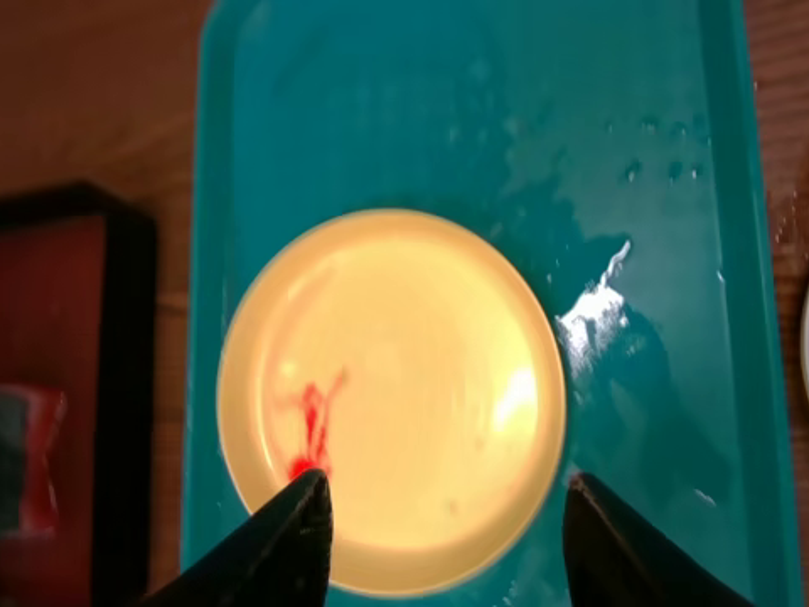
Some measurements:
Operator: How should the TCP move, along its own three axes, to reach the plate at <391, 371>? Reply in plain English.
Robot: In the end effector's own frame, reaching the plate at <391, 371> takes a move of 2.9 cm left, 8.3 cm down and 17.6 cm forward.
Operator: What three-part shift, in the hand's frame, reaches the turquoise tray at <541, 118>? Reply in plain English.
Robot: The three-part move needed to put the fingertips on the turquoise tray is 4.9 cm right, 4.0 cm up and 22.5 cm forward.
